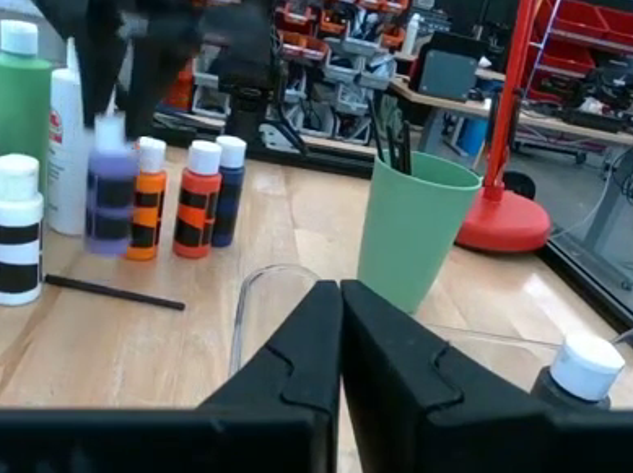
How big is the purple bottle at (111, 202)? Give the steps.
Actual span ~ 10.3 cm
Opposite edges: (108, 255), (116, 116)
Apparent span = sqrt((116 - 108)**2 + (255 - 116)**2) = 139 px
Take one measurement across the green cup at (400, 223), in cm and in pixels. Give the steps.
Actual span ~ 7.3 cm
Opposite edges: (368, 208), (452, 247)
Apparent span = sqrt((452 - 368)**2 + (247 - 208)**2) = 93 px
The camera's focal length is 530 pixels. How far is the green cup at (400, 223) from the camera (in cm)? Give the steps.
Distance = focal length * actual span / apparent span = 530 * 7.3 / 93 = 41.6 cm
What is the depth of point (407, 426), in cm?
6.4
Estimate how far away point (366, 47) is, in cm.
215.1
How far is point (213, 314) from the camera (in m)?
0.395
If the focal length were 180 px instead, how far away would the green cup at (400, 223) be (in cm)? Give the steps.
Distance = focal length * actual span / apparent span = 180 * 7.3 / 93 = 14.1 cm
